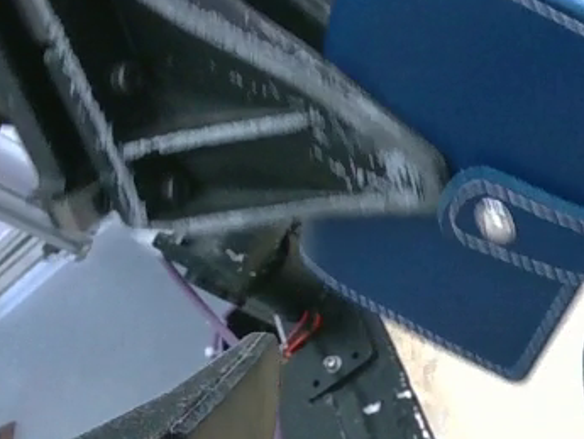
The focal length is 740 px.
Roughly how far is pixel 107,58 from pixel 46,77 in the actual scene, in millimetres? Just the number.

18

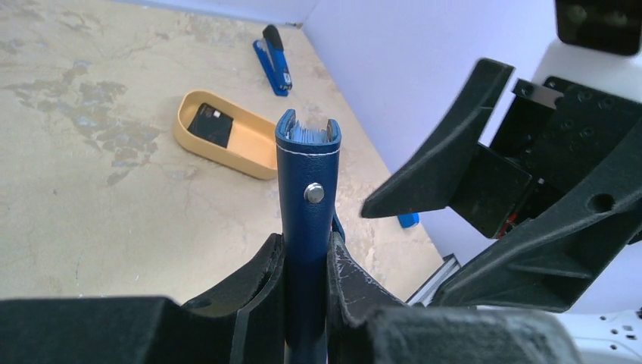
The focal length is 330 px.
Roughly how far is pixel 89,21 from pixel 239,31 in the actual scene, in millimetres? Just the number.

291

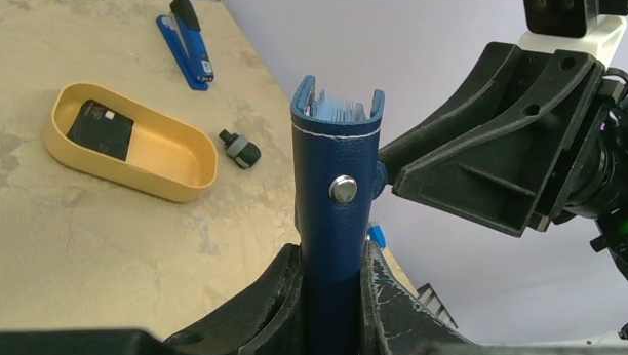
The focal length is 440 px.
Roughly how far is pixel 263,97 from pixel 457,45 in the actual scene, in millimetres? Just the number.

360

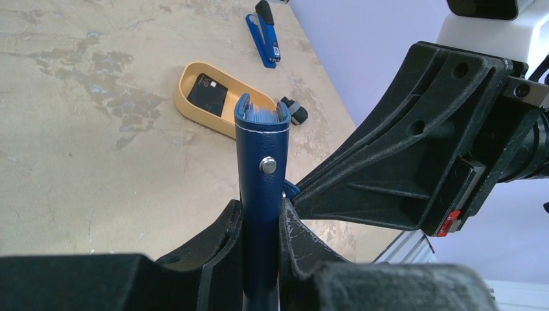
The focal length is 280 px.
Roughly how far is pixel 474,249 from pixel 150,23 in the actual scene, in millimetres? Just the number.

849

